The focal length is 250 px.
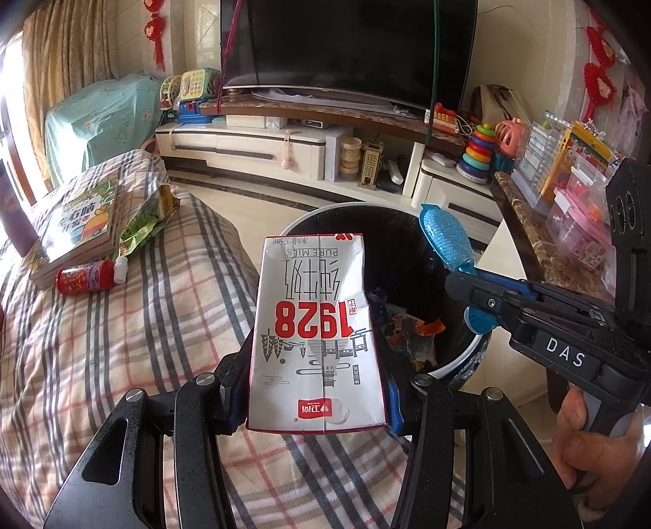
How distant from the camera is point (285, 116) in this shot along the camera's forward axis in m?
0.958

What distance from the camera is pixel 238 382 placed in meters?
0.075

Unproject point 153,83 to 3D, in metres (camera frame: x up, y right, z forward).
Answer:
(1.215, -1.119, 1.052)

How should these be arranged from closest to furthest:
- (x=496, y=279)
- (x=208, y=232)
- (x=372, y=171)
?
(x=496, y=279), (x=208, y=232), (x=372, y=171)

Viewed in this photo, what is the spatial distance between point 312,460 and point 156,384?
0.127m

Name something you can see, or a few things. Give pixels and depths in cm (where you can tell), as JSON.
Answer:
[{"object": "packet", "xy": [444, 236], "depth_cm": 16.0}, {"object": "plaid cloth", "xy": [100, 347]}]

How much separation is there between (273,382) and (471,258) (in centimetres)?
15.1

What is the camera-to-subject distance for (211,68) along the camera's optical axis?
42.95 inches

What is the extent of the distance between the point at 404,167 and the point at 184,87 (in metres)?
1.347

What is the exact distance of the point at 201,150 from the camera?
1.193 meters

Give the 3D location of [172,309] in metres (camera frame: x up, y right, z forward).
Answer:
(-0.039, -0.134, 0.190)

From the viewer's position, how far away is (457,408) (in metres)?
0.066

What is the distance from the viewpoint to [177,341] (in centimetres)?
17.3

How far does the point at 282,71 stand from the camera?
38.50 inches

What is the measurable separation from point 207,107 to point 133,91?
68.3cm

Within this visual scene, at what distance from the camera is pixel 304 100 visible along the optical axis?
0.938 m

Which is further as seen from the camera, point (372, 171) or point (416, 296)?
point (372, 171)

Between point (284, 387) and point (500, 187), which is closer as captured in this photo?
point (284, 387)
